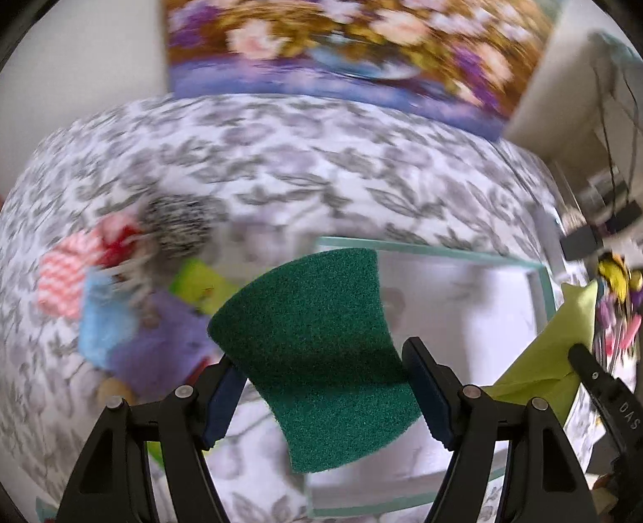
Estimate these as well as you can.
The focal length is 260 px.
- From the camera's viewpoint, is the point at [419, 353] closer in than the point at [466, 217]?
- Yes.
- camera to the point at [272, 187] distance pls
- About 25.7cm from the camera.
- Camera-to-point at [246, 170] range?
- Approximately 25.6cm.
- When you look at this photo, can you tell me which of the two, the point at [361, 471] or the point at [452, 253], is positioned farther away from the camera that took it?
- The point at [452, 253], by depth.
- Give me the depth of the point at [306, 417].
- That's 9.0cm.
